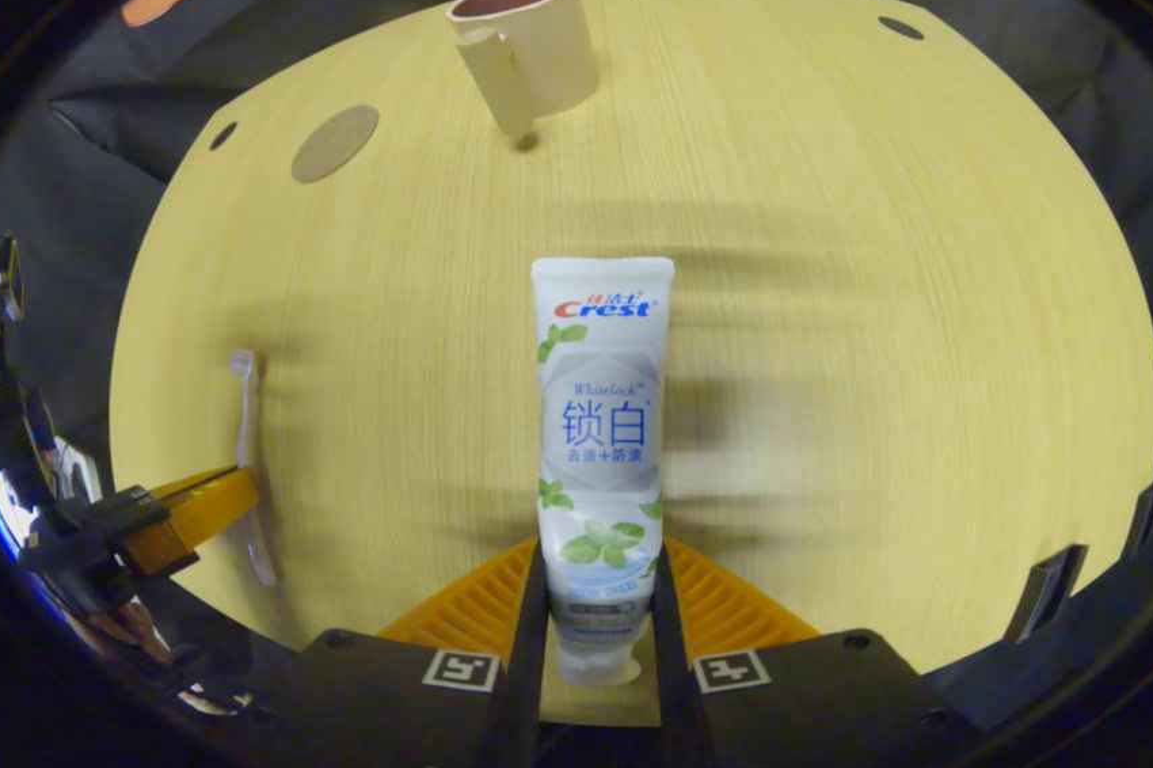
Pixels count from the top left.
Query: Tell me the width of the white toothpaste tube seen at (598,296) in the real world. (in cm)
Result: 2.9 cm
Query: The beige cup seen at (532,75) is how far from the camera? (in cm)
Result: 16.1 cm
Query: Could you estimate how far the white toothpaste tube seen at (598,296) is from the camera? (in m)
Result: 0.110 m
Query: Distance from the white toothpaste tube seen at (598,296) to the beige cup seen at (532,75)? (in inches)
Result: 6.1 in
